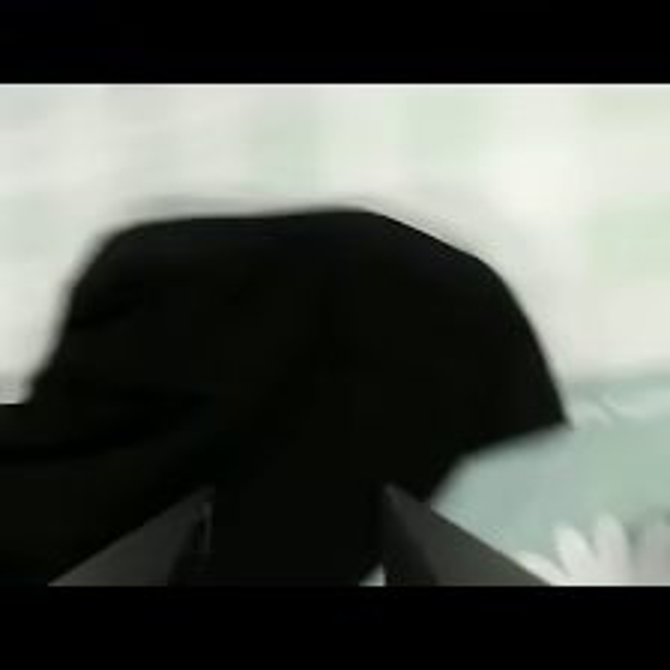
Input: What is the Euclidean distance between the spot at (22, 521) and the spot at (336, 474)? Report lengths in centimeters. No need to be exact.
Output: 18
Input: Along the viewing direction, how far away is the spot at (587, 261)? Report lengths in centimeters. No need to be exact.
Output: 32
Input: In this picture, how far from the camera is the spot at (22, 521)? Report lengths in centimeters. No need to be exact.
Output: 39
